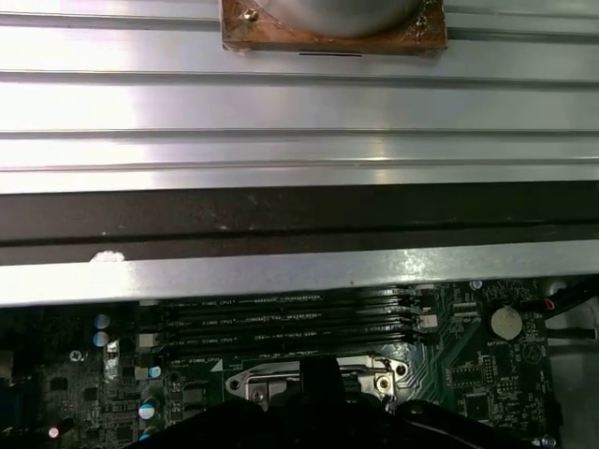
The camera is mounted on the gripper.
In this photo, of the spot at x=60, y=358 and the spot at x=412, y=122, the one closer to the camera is the spot at x=60, y=358.
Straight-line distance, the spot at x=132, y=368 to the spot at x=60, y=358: 4 cm.
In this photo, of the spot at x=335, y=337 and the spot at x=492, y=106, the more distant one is the spot at x=492, y=106.
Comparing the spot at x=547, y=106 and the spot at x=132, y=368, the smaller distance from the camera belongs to the spot at x=132, y=368.
